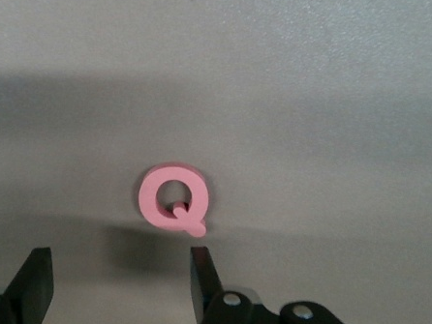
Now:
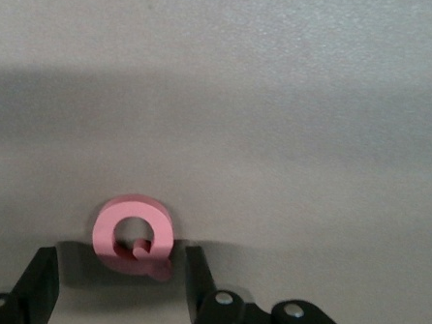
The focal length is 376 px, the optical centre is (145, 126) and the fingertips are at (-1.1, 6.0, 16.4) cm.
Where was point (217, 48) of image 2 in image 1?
[249, 36]
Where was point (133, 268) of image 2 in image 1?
[173, 224]
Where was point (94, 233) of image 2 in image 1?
[140, 194]
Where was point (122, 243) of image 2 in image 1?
[163, 204]
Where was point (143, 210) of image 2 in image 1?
[185, 175]
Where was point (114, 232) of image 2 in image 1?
[157, 194]
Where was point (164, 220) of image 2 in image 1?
[202, 187]
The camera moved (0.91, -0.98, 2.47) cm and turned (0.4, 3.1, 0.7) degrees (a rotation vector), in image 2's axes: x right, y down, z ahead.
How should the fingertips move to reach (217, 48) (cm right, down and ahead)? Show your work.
Same point in image 1: (249, 36)
Lens distortion: small
Corrected for the turn = (249, 36) rotated by (-0.4, -3.1, -0.7) degrees = (226, 39)
Parallax in x = 226 - 217 = 9 px, too small to triangulate
Depth ≈ 14.4 cm
Right of the camera = (x - centre x) * depth / focal length = (217 - 145) * 14.4 / 376 = 2.8 cm
Down from the camera = (y - centre y) * depth / focal length = (48 - 126) * 14.4 / 376 = -3.0 cm
Offset = (right, down, depth) - fingertips = (2.8, -3.0, 14.4) - (-1.1, 6.0, 16.4) = (3.9, -9.0, -2.0) cm
Between the fingers? no
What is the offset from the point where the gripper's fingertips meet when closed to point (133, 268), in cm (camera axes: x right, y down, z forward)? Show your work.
Same point in image 1: (173, 224)
Lens distortion: small
Corrected for the turn = (173, 224) rotated by (-0.4, -3.1, -0.7) degrees = (154, 226)
Parallax in y = 226 - 268 = -42 px
Pixels from centre = 226 - 126 = 100 px
Depth = (focal length * move down - pixels from centre * move ahead) / parallax = (376 * (-0.98) - 100 * 2.47) / (-42) = (-368.48 - 247) / (-42) = -615.48 / (-42) = 14.7 cm
Right of the camera = (x - centre x) * depth / focal length = (133 - 145) * 14.7 / 376 = -0.5 cm
Down from the camera = (y - centre y) * depth / focal length = (268 - 126) * 14.7 / 376 = 5.6 cm
Offset = (right, down, depth) - fingertips = (-0.5, 5.6, 14.7) - (-1.1, 6.0, 16.4) = (0.6, -0.4, -1.7) cm
Between the fingers? yes
